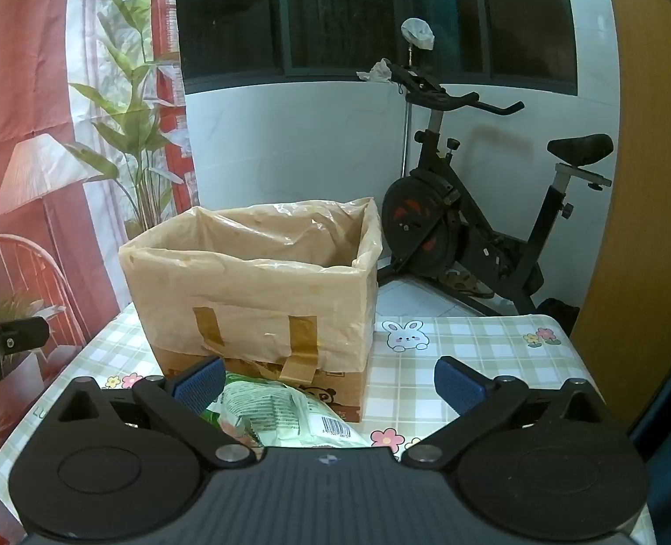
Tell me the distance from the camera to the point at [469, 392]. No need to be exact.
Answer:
about 0.1 meters
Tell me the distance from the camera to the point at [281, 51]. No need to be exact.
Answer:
about 1.2 meters
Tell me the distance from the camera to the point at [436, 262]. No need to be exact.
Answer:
about 1.4 meters
